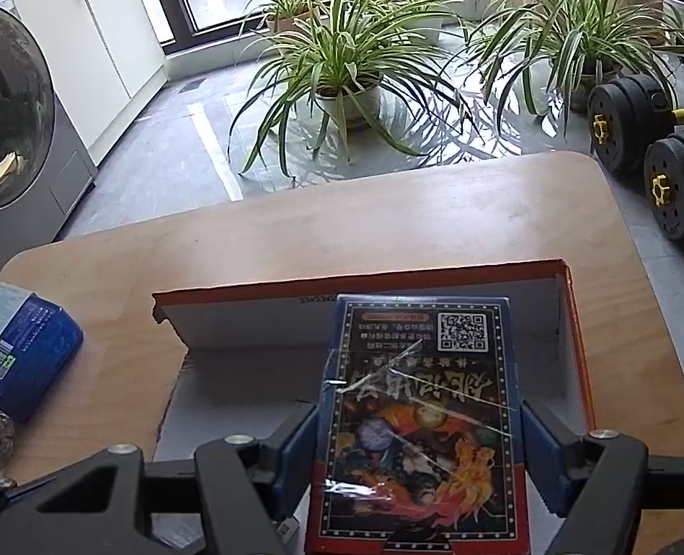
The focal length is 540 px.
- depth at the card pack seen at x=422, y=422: 13 cm
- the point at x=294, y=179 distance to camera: 114 cm
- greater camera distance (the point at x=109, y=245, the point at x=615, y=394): The point at x=109, y=245
